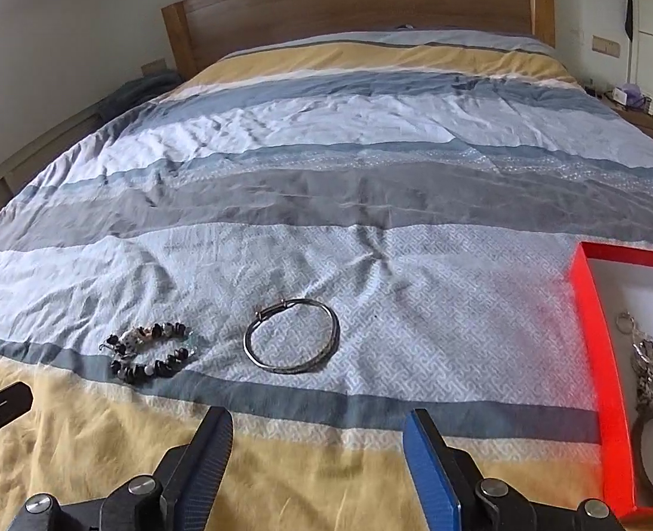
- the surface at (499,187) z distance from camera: 0.386 metres
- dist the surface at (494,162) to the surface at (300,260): 0.309 metres
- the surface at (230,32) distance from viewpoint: 1.515 metres
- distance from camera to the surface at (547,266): 0.274 metres
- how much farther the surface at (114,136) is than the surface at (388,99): 0.258 metres
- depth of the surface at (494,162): 0.449 metres
